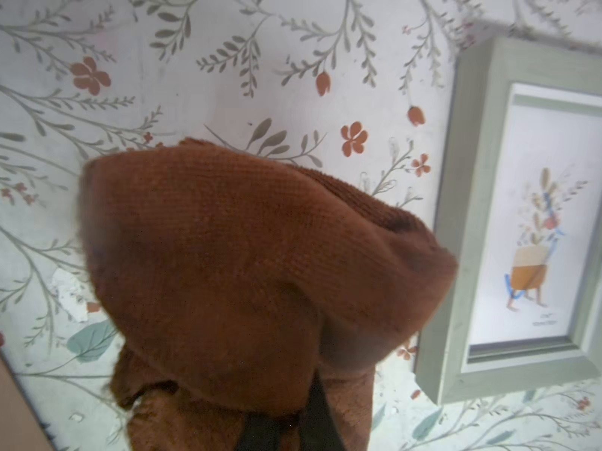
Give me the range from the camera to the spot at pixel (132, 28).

10 centimeters.

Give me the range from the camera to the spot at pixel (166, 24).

10 centimeters.

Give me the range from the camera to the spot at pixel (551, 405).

21 centimeters.

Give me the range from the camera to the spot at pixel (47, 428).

13 centimeters.

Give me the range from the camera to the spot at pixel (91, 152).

11 centimeters.

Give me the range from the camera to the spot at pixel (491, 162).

14 centimeters.

